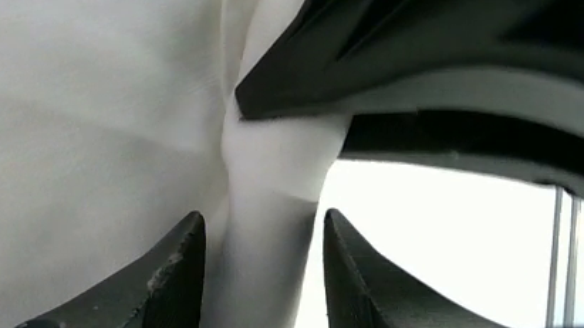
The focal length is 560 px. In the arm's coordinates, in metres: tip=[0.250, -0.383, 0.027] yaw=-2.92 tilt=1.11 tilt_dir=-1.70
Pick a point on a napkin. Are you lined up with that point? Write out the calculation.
Napkin: pixel (16, 66)
Where the gripper would land, going straight down: (258, 222)
Error right in the image ≈ -0.060 m
Error up in the image ≈ 0.038 m
Image right, in the arm's axes = (cos(yaw), sin(yaw)) = (cos(-2.92), sin(-2.92)) = (-0.976, -0.220)
Image up, in the arm's axes = (-sin(yaw), cos(yaw)) = (0.220, -0.976)
Move = error right · image right + error up · image up = -0.060 · (-0.976, -0.220) + 0.038 · (0.220, -0.976) = (0.067, -0.024) m
New position = tip + move = (0.250, -0.383) + (0.067, -0.024) = (0.317, -0.407) m
Length of the move = √(0.067² + (-0.024)²) = 0.071 m
Lined up (within 0.02 m)? 0.071 ≥ 0.02, so no
